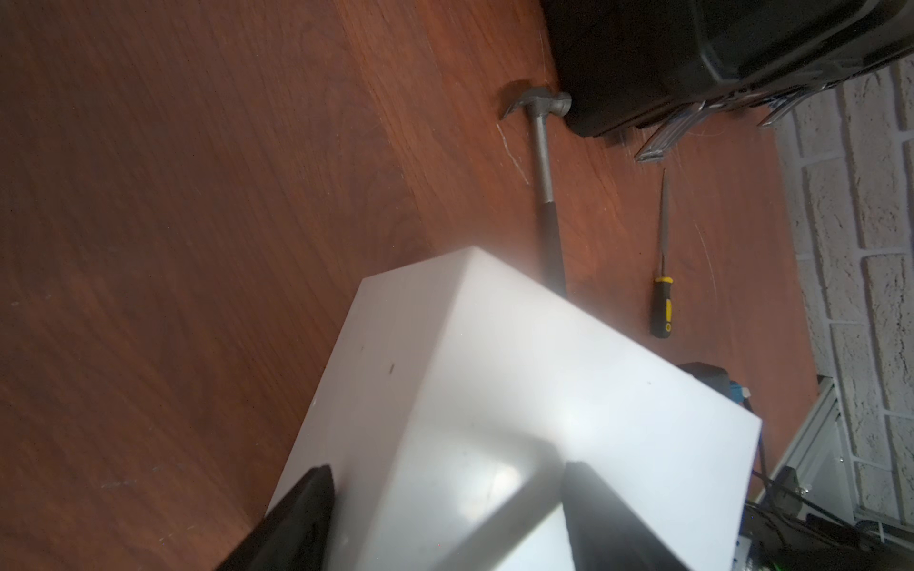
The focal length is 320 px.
- How deep is the hammer at (543, 163) relative to the fingertips, in the gripper's pointing direction?
- 22.1 centimeters
- What's the distance between the gripper's fingertips and the yellow-handled screwdriver at (662, 296)?
- 32.8 centimeters
- left or right of the gripper, the hammer at (543, 163)?
- right
- Looking at the wrist feed, should the fingers be moved up or down to point at the hammer at (543, 163)?
- up
